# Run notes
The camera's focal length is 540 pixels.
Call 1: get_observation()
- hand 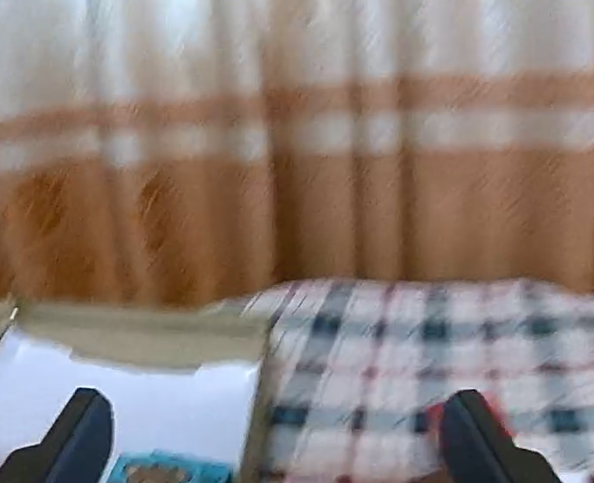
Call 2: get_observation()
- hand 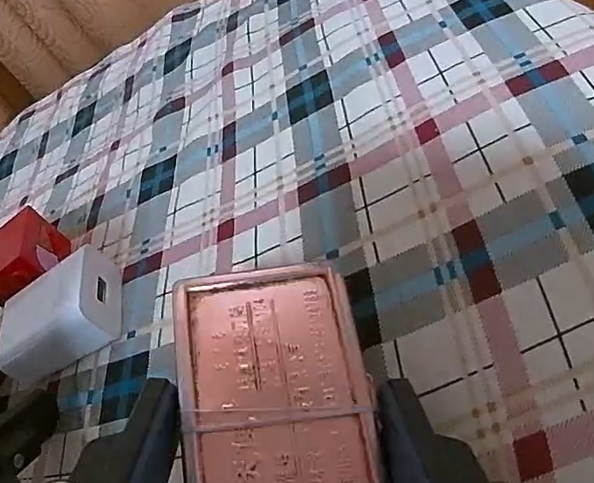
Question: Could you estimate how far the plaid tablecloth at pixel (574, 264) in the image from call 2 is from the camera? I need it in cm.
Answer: 11.6 centimeters

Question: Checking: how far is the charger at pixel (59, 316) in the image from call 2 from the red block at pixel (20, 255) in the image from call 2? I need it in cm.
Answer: 4.8 centimeters

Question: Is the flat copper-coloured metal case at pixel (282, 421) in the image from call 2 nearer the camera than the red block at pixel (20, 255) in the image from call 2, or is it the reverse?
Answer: The flat copper-coloured metal case

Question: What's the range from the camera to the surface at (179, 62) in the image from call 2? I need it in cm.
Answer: 30.4 centimeters

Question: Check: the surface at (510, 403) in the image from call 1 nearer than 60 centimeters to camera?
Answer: Yes

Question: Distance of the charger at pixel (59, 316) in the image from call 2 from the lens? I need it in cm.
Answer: 17.8 centimeters

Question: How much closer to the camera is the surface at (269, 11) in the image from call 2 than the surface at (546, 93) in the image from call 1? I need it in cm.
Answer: 13.4 centimeters

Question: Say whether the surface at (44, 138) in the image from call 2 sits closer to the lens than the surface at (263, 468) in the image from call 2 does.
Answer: No

